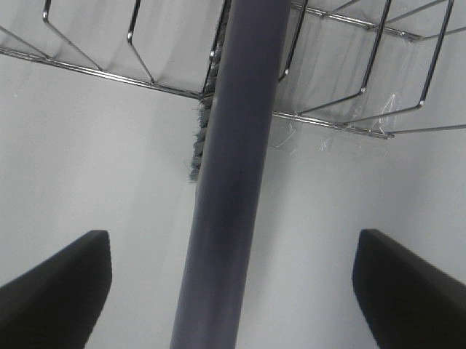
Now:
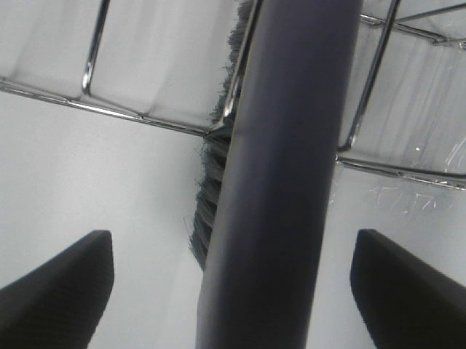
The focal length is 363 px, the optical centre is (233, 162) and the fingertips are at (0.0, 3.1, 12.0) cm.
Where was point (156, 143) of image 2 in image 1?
[163, 104]
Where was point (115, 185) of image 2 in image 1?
[132, 136]
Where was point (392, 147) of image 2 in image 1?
[339, 108]
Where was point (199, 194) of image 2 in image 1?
[195, 143]
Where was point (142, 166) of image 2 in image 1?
[152, 122]
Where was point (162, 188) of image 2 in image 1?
[168, 139]
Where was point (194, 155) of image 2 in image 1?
[191, 113]
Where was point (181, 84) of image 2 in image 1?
[181, 60]
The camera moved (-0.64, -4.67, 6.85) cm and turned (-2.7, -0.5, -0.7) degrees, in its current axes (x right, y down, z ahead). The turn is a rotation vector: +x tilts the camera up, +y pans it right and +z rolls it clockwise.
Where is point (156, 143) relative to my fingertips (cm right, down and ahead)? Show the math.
Same point in image 1: (163, 104)
Lens distortion: small
With the camera's turn undone = (163, 104) rotated by (2.7, 0.5, 0.7) degrees = (167, 86)
Parallax in y = 86 - 143 = -57 px
Pixels from centre = 86 - 162 = -76 px
Depth = (focal length * move down - pixels from centre * move ahead) / parallax = (363 * (-4.67) - (-76) * 6.85) / (-57) = (-1695.21 - (-520.6)) / (-57) = -1174.61 / (-57) = 20.6 cm
Right of the camera = (x - centre x) * depth / focal length = (156 - 233) * 20.6 / 363 = -4.4 cm
Down from the camera = (y - centre y) * depth / focal length = (143 - 162) * 20.6 / 363 = -1.1 cm
From the fingertips = (right, down, depth) - fingertips = (-4.4, -1.1, 20.6) - (0.0, 3.1, 12.0) = (-4.4, -4.2, 8.6) cm
Would the fingertips close on that exact spot? no
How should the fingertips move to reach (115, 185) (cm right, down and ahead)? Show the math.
Same point in image 1: (132, 136)
Lens distortion: small
With the camera's turn undone = (132, 136) rotated by (2.7, 0.5, 0.7) degrees = (135, 118)
Parallax in y = 118 - 185 = -67 px
Pixels from centre = 118 - 162 = -44 px
Depth = (focal length * move down - pixels from centre * move ahead) / parallax = (363 * (-4.67) - (-44) * 6.85) / (-67) = (-1695.21 - (-301.4)) / (-67) = -1393.81 / (-67) = 20.8 cm
Right of the camera = (x - centre x) * depth / focal length = (115 - 233) * 20.8 / 363 = -6.8 cm
Down from the camera = (y - centre y) * depth / focal length = (185 - 162) * 20.8 / 363 = 1.3 cm
From the fingertips = (right, down, depth) - fingertips = (-6.8, 1.3, 20.8) - (0.0, 3.1, 12.0) = (-6.8, -1.8, 8.8) cm
Would the fingertips close on that exact spot? no
